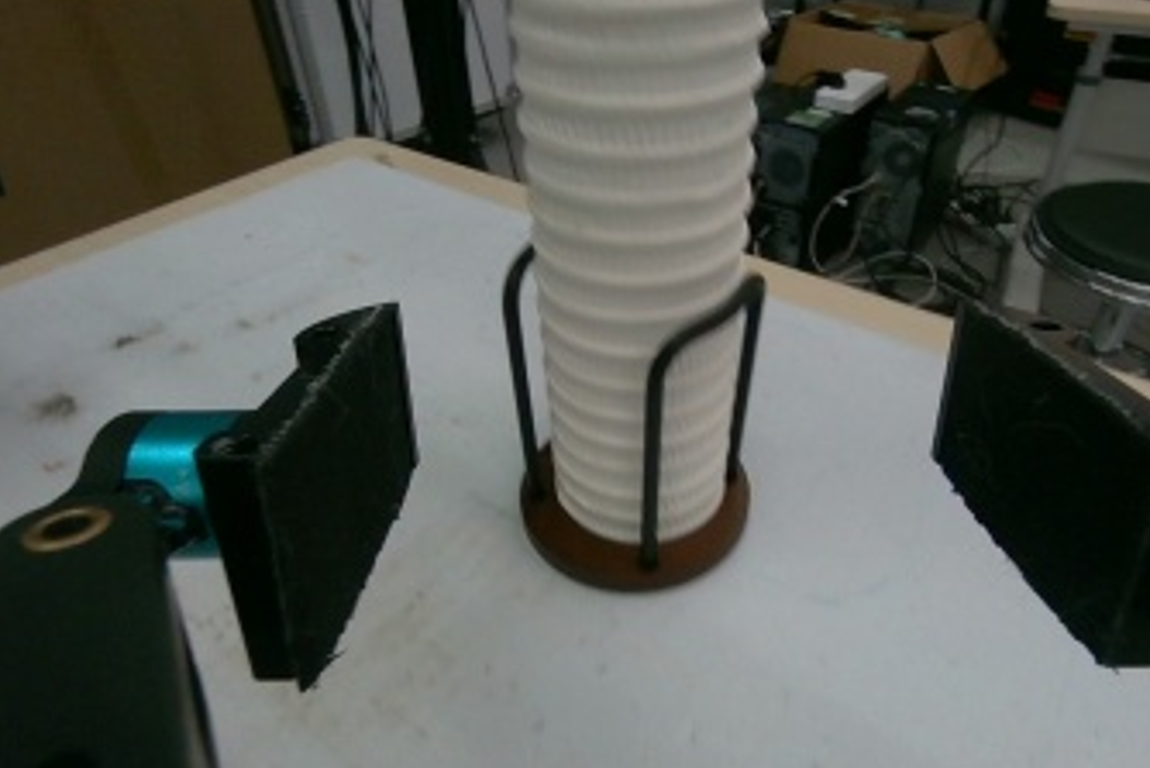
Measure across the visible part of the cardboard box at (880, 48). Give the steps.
Physical span ≈ 69.7 cm
Opposite edges: (787, 39), (1003, 61)
Span in pixels = √((1003 − 787)² + (61 − 39)²) = 217 px
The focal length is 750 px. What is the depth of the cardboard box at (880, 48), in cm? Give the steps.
Distance from the camera = focal length × physical span / span in pixels = 750 × 69.7 / 217 = 240.9 cm
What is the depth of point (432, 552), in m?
0.336
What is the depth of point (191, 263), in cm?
55.3
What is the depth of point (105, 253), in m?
0.568
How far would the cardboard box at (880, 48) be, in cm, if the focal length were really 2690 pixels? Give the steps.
Distance from the camera = focal length × physical span / span in pixels = 2690 × 69.7 / 217 = 864.0 cm
